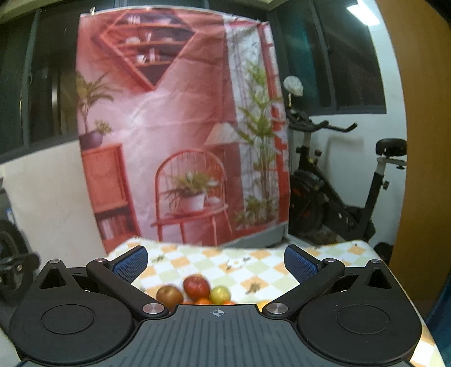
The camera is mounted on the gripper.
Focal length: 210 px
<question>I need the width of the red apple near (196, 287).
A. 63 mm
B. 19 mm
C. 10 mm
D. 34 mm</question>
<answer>A</answer>
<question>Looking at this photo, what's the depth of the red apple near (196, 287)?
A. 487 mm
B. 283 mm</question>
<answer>A</answer>
